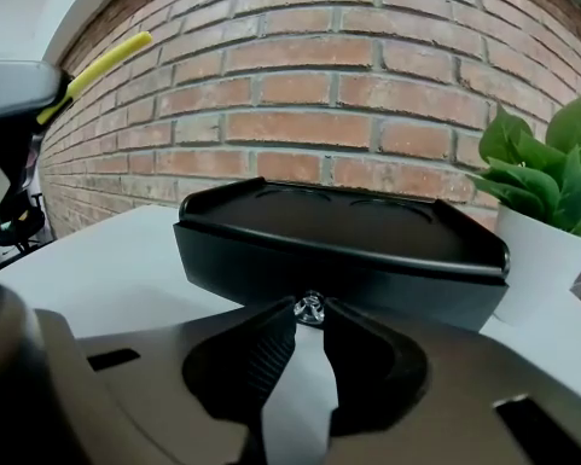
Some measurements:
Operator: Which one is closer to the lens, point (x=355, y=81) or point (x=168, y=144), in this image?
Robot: point (x=355, y=81)
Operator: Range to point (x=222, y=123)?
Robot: 27.0 cm
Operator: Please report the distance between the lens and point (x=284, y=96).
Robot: 22.7 cm
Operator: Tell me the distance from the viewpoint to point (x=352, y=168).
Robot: 24.5 cm
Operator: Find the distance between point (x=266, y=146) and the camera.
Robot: 26.6 cm
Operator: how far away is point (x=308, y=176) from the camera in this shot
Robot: 26.8 cm
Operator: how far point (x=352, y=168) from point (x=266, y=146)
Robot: 13.8 cm
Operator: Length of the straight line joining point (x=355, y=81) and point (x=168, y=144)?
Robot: 37.0 cm
